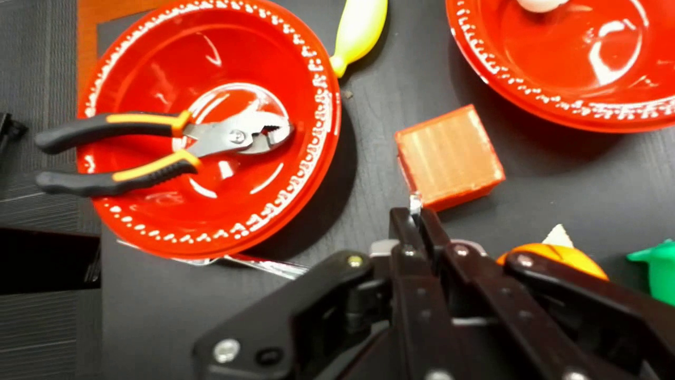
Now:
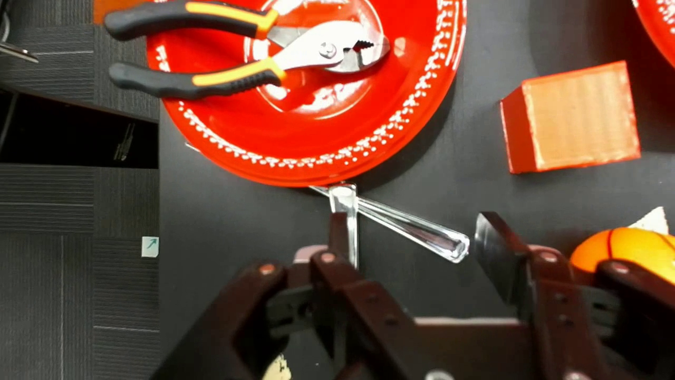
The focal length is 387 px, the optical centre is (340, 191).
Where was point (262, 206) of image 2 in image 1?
[198, 287]
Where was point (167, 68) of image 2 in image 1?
[92, 171]
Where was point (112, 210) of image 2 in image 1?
[95, 342]
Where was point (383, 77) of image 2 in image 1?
[293, 153]
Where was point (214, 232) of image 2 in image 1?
[155, 322]
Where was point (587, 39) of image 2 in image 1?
[457, 95]
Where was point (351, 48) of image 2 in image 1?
[260, 133]
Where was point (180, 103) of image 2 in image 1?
[105, 200]
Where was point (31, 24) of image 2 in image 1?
[19, 172]
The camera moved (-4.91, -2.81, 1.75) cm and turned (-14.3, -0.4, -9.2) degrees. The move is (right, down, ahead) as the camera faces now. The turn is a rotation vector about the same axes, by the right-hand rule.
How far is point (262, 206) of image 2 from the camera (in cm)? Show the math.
Match in image 1: (198, 287)
Lens distortion: small
With the camera's turn undone = (198, 287) rotated by (14.3, 0.4, 9.2) degrees = (199, 166)
Parallax in x = 199 - 262 = -63 px
Pixels from centre = 199 - 340 = -141 px
Depth = (focal length * move right - pixels from centre * move ahead) / parallax = (387 * (-4.91) - (-141) * 1.75) / (-63) = (-1900.17 - (-246.75)) / (-63) = -1653.42 / (-63) = 26.2 cm
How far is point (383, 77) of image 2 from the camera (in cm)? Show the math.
Match in image 1: (293, 153)
Lens distortion: small
With the camera's turn undone = (293, 153) rotated by (14.3, 0.4, 9.2) degrees = (308, 44)
Parallax in x = 308 - 383 = -75 px
Pixels from centre = 308 - 340 = -32 px
Depth = (focal length * move right - pixels from centre * move ahead) / parallax = (387 * (-4.91) - (-32) * 1.75) / (-75) = (-1900.17 - (-56)) / (-75) = -1844.17 / (-75) = 24.6 cm
